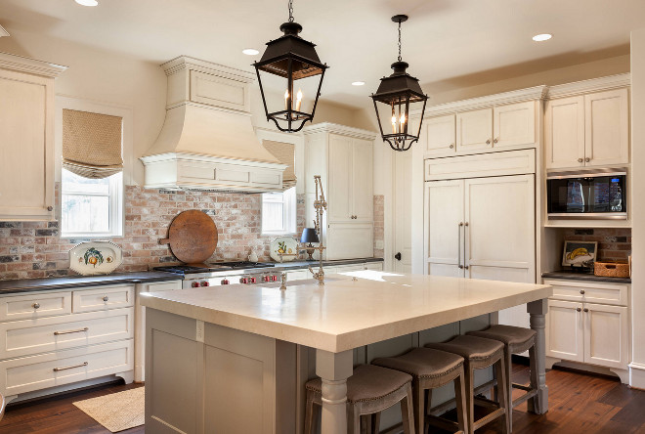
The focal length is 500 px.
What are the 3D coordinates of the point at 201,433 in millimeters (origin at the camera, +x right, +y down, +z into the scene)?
(-625, 1121, 2609)

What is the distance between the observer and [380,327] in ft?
6.91

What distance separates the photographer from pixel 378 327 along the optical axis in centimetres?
210

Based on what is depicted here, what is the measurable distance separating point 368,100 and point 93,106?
11.0 ft

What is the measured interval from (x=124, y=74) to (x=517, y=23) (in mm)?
3510

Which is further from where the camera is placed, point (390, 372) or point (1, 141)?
point (1, 141)

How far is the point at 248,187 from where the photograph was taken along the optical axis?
515 centimetres

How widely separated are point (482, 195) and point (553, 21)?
1827 mm

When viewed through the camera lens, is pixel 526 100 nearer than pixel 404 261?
Yes

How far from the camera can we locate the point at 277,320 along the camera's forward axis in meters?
2.18

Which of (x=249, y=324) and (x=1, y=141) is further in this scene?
(x=1, y=141)

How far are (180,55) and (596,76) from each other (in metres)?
4.04

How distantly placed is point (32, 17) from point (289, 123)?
8.78ft

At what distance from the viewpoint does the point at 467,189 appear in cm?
532

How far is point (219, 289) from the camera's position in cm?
313

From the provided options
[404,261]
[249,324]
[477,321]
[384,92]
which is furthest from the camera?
[404,261]

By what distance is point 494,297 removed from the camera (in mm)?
2945

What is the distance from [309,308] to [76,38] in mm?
3377

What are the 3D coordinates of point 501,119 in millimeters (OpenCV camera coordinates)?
(1818, -986, 5109)

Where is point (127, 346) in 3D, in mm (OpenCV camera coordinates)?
(-1627, 1081, 4207)

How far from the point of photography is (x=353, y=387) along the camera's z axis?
7.64 ft

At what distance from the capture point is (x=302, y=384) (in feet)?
7.70

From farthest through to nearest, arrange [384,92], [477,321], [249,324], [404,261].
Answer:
[404,261] → [477,321] → [384,92] → [249,324]
